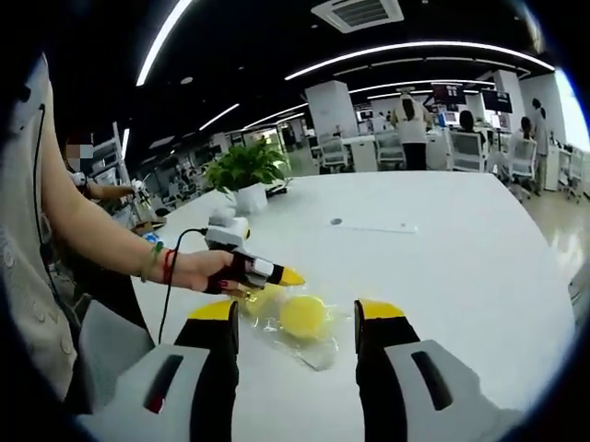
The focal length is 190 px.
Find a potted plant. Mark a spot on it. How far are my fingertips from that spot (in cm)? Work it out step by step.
Where the fingertips would meet: at (312, 296), depth ≈ 12.8 cm
Potted plant: at (241, 172), depth ≈ 77.9 cm
Ahead = object depth - fingertip depth = 77.9 - 12.8 = 65.1 cm
Right of the fingertips ≈ -24.2 cm
Down from the fingertips ≈ -24.3 cm
Distance = √(ahead² + right² + down²) = √(65.1² + (-24.2)² + (-24.3)²) = 73.6 cm
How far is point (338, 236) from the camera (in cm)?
53.2
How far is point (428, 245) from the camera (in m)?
0.377
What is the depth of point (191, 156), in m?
5.346
